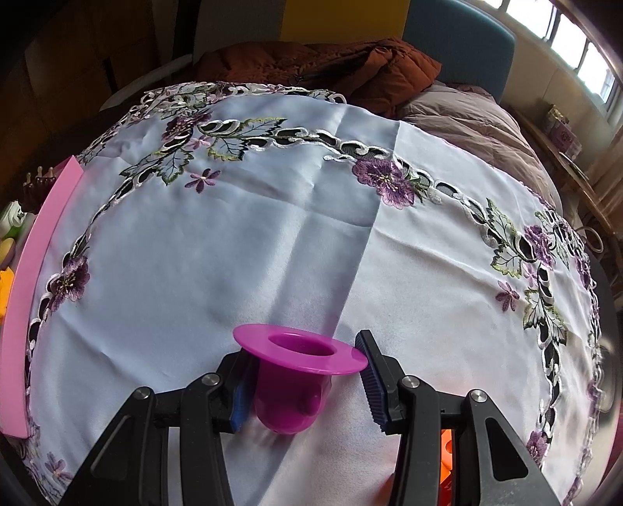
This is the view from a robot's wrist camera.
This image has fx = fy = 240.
The purple flanged cup at (273, 352) lies at roughly 80 mm from the camera.
Of the white embroidered tablecloth at (234, 241) and the spot at (299, 420), the camera is closer to the spot at (299, 420).
The direct distance between the white embroidered tablecloth at (234, 241) and the purple flanged cup at (273, 352) works out to 87 mm.
Between the spot at (479, 131) and the spot at (169, 310), the greater distance from the camera belongs to the spot at (479, 131).
